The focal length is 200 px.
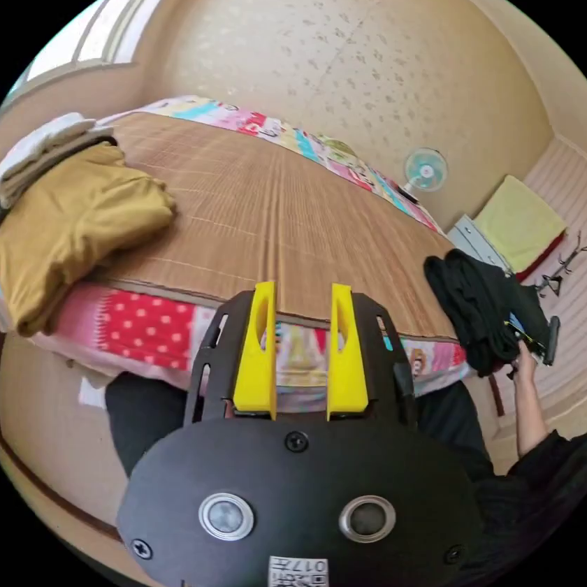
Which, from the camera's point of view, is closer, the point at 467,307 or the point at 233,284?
the point at 233,284

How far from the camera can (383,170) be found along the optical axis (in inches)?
60.00

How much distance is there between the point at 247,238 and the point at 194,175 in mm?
239

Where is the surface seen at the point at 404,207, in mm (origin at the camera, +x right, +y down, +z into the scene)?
(744, -580, 1118)

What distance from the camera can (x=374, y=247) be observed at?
516mm

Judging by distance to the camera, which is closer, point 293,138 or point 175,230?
point 175,230

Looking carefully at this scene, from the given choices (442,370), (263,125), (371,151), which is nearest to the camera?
(442,370)

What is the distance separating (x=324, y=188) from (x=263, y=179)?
0.256 meters

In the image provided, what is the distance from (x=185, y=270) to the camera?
232 mm

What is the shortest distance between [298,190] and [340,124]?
1.340 metres

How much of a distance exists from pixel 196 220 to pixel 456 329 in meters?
0.700

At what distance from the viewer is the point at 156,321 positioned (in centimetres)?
19.0

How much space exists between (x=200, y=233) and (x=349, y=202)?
578 millimetres

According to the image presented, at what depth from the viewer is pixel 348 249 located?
439 mm

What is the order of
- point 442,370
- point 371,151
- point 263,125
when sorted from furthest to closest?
1. point 371,151
2. point 263,125
3. point 442,370

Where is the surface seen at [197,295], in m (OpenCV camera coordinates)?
(-0.113, 0.002, 0.219)

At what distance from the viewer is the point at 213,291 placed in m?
0.229

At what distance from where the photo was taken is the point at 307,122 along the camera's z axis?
4.016 feet

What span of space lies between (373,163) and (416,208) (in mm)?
611

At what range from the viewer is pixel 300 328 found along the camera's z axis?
0.254 metres

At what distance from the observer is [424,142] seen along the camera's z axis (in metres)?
1.240

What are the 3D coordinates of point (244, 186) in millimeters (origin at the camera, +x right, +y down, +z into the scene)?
(-117, -251, 418)

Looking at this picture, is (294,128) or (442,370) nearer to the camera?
(442,370)
